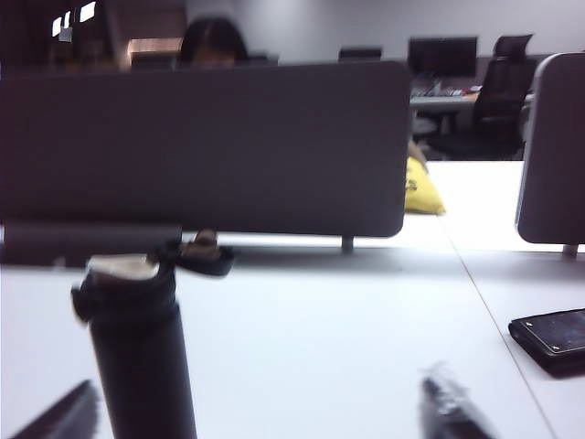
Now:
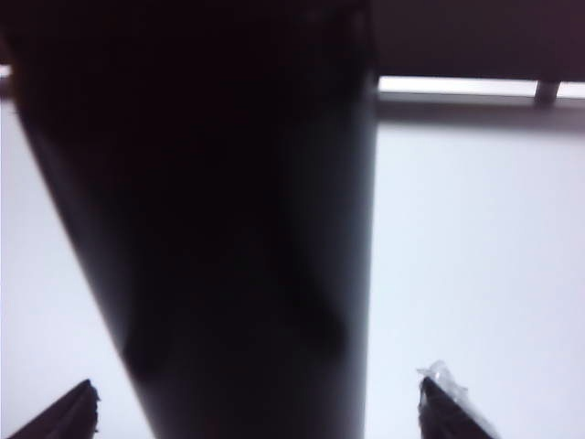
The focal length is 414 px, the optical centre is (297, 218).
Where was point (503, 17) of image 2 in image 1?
[313, 199]
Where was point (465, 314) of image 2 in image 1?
[268, 381]
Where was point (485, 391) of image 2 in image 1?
[268, 416]
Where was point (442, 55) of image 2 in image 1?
[283, 218]
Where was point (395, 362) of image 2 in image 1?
[228, 409]
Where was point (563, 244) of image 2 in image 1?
[327, 339]
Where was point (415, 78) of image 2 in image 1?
[268, 231]
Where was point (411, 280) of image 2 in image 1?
[245, 366]
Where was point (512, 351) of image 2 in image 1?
[285, 396]
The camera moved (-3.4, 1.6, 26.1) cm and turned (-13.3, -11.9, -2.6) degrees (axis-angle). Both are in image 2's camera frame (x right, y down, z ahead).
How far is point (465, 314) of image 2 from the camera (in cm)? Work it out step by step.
Match in image 1: (268, 381)
Lens distortion: small
Corrected for the turn = (268, 381) rotated by (13.3, 11.9, 2.6) degrees = (349, 278)
Parallax in x = 349 - 465 = -116 px
Pixels from centre = 349 - 297 = 52 px
Depth = (focal length * move right - pixels from centre * move ahead) / parallax = (414 * (-3.4) - 52 * 26.1) / (-116) = (-1407.6 - 1357.2) / (-116) = -2764.8 / (-116) = 23.8 cm
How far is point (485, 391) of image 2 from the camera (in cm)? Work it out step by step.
Match in image 1: (268, 416)
Lens distortion: small
Corrected for the turn = (268, 416) rotated by (13.3, 11.9, 2.6) degrees = (347, 309)
Parallax in x = 347 - 485 = -138 px
Pixels from centre = 347 - 297 = 50 px
Depth = (focal length * move right - pixels from centre * move ahead) / parallax = (414 * (-3.4) - 50 * 26.1) / (-138) = (-1407.6 - 1305) / (-138) = -2712.6 / (-138) = 19.7 cm
